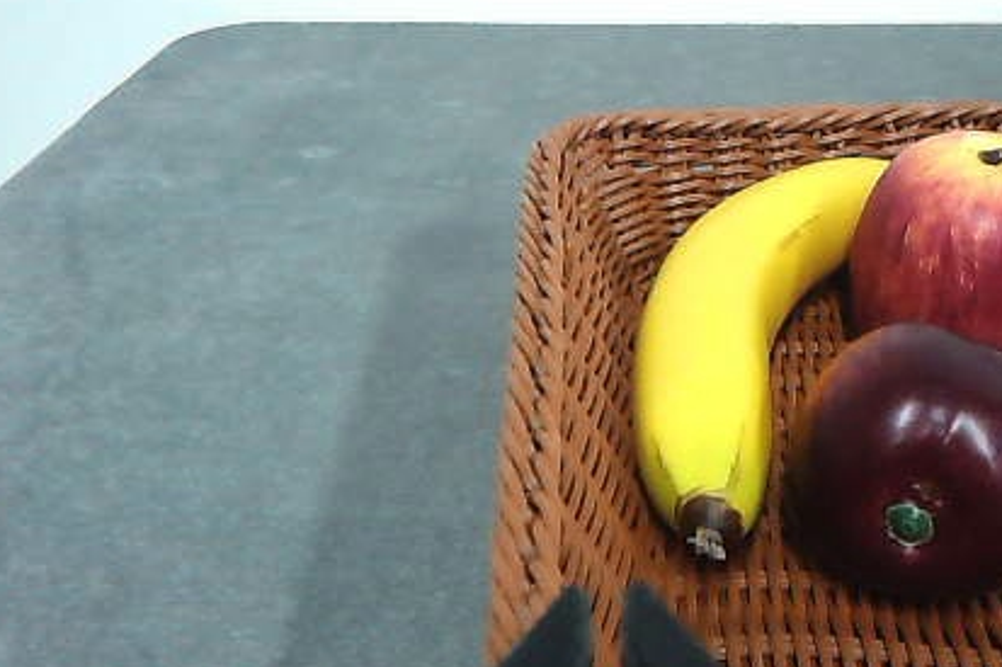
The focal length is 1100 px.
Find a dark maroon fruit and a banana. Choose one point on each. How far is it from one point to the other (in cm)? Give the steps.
Dark maroon fruit: at (932, 442), depth ≈ 24.1 cm
Banana: at (743, 265), depth ≈ 32.8 cm
Difference in the image plane ≈ 5.5 cm
Depth difference = 32.8 − 24.1 = 8.7 cm
Distance = √(difference in the image plane² + depth difference²) = √(5.5² + 8.7²) = 10.3 cm
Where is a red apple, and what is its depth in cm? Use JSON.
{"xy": [974, 241], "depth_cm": 30.8}
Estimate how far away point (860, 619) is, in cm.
26.2
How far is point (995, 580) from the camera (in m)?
0.25
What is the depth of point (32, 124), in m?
0.74
